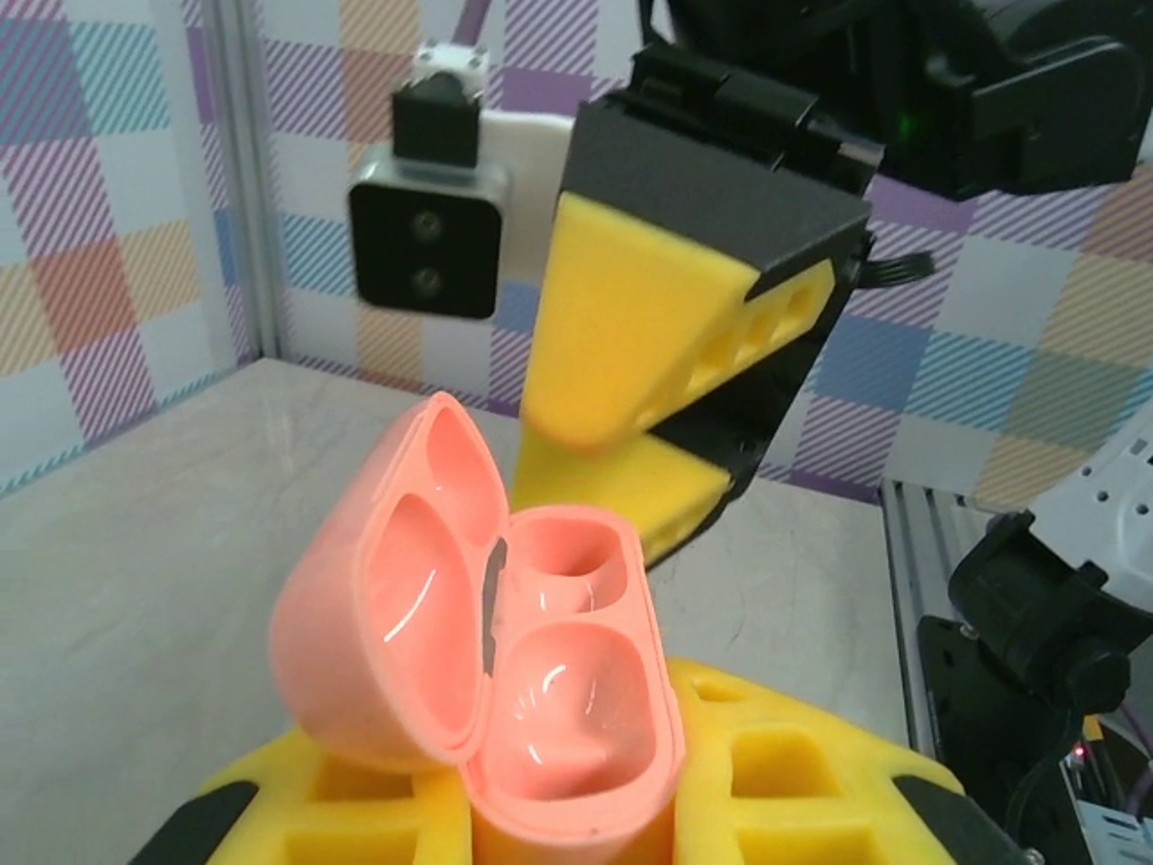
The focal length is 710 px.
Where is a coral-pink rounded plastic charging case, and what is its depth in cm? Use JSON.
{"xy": [566, 739], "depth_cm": 7.0}
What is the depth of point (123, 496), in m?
0.589
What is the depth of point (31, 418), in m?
0.618
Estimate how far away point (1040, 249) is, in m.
0.600
